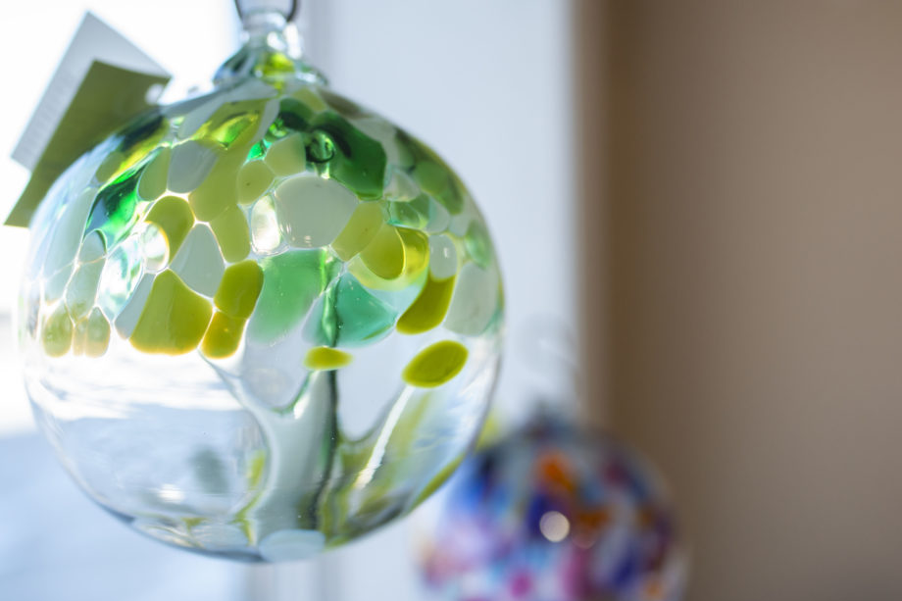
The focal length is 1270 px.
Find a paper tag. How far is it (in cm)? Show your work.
Location: (81, 108)
Opposite edges: (6, 222), (128, 41)
Size in pixels = √((128 − 6)² + (222 − 41)²) = 218 px
Real size ≈ 6.8 cm
Depth = focal length × real size ÷ size in pixels = 1270 × 6.8 ÷ 218 = 39.6 cm
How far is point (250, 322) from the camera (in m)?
0.310
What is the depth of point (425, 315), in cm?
33.1
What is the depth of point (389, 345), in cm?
32.7
